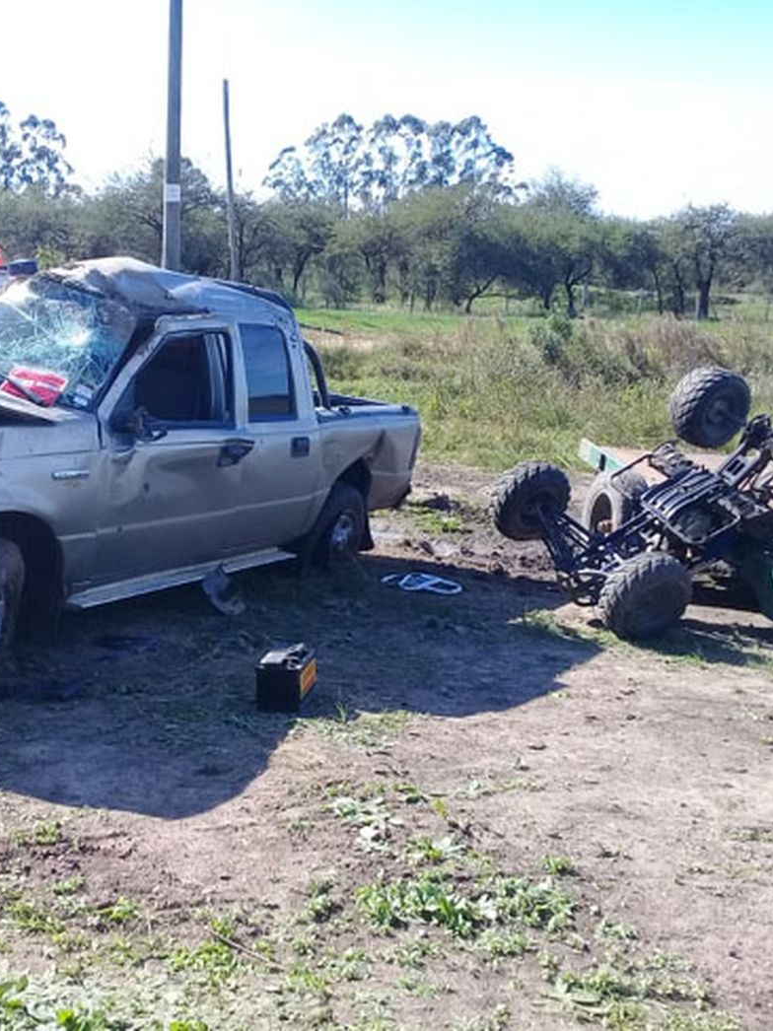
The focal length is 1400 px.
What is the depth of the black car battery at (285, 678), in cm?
608.2
